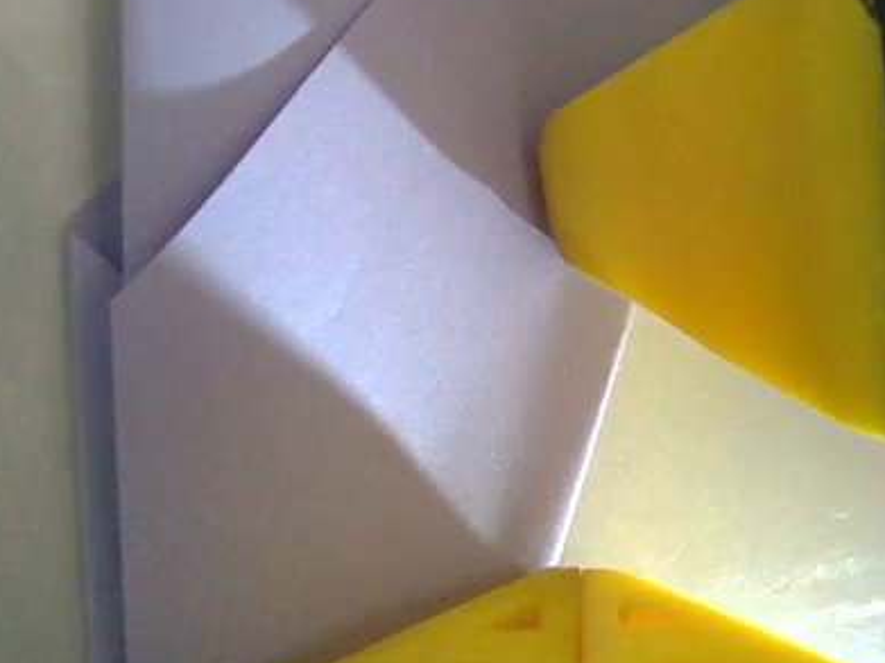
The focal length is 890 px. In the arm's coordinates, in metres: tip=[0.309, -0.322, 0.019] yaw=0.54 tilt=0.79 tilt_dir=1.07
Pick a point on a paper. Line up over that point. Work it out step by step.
Paper: pixel (340, 360)
Where the gripper would land: (559, 609)
Gap right in the image ≈ -0.025 m
Gap up in the image ≈ 0.030 m
Image right, in the arm's axes = (cos(yaw), sin(yaw)) = (cos(0.54), sin(0.54)) = (0.858, 0.514)
Image up, in the arm's axes = (-sin(yaw), cos(yaw)) = (-0.514, 0.858)
Move = gap right · image right + gap up · image up = -0.025 · (0.858, 0.514) + 0.030 · (-0.514, 0.858) = (-0.037, 0.013) m
New position = tip + move = (0.309, -0.322) + (-0.037, 0.013) = (0.272, -0.309) m
Length of the move = √((-0.037)² + 0.013²) = 0.039 m
Already lined up (within 0.02 m)? 0.039 ≥ 0.02, so no
